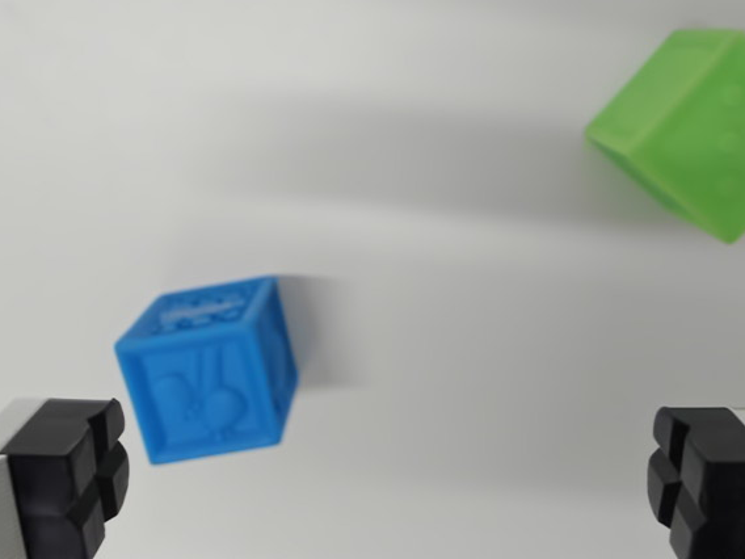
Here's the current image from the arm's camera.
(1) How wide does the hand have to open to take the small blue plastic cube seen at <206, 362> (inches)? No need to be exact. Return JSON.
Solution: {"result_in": 3}
